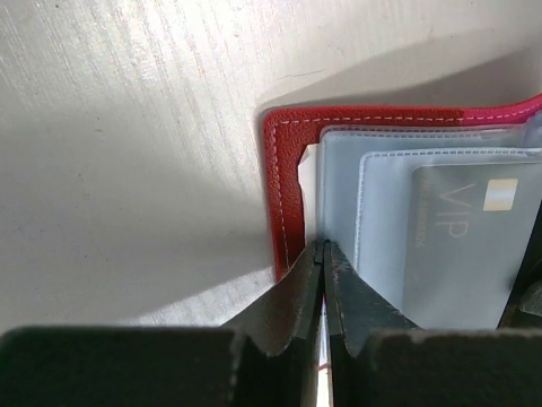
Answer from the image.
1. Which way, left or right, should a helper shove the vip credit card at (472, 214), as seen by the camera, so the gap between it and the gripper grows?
Right
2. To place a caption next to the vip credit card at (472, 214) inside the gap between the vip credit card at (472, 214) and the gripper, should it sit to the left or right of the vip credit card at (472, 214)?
Left
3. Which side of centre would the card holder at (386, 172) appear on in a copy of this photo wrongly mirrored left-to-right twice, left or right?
Right
